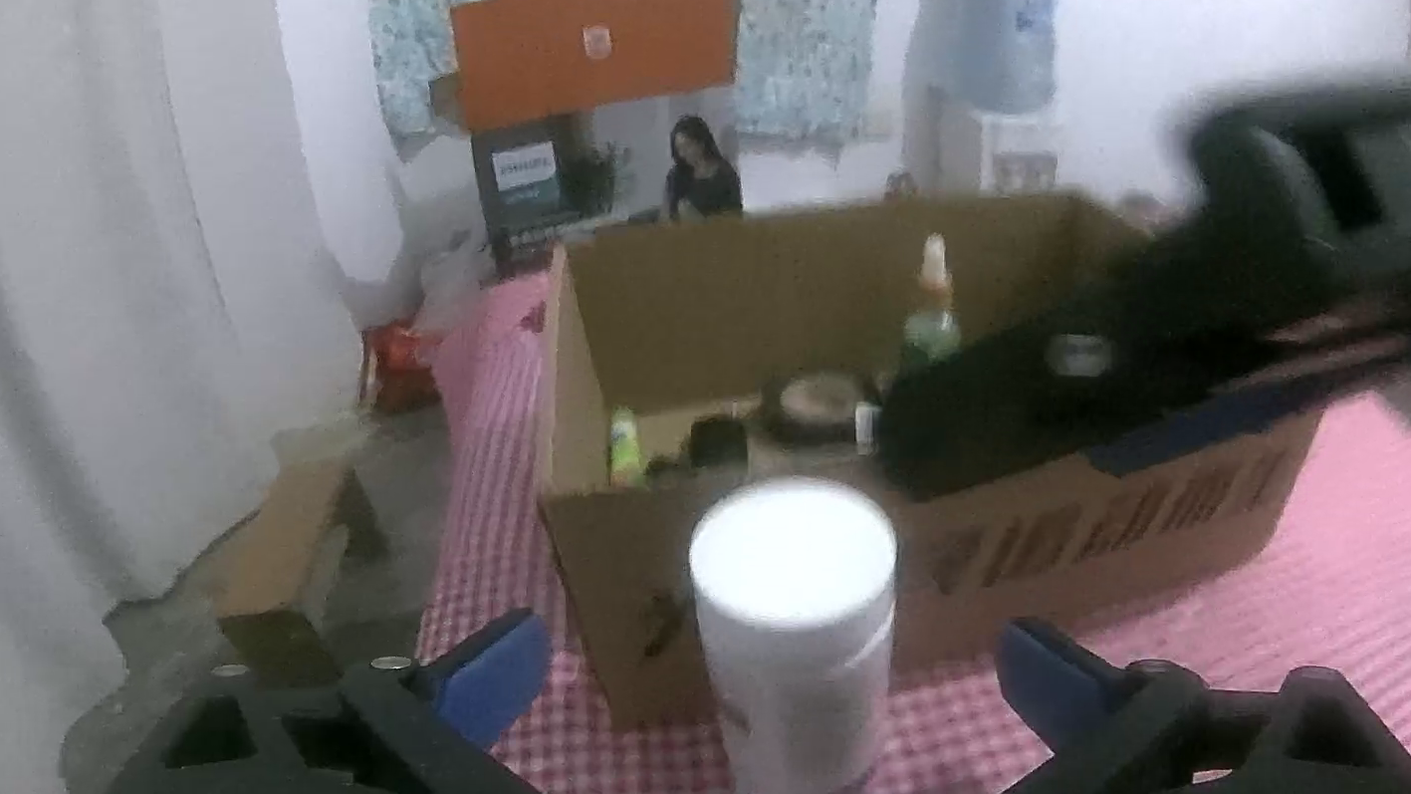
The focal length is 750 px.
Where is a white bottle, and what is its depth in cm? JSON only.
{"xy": [792, 638], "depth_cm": 16.5}
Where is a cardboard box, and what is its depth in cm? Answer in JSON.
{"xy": [1100, 548], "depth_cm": 26.2}
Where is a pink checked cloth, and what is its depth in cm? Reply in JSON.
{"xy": [1369, 588], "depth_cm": 27.9}
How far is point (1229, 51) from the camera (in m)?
1.820
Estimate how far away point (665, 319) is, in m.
0.403
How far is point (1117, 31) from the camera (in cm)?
175.8
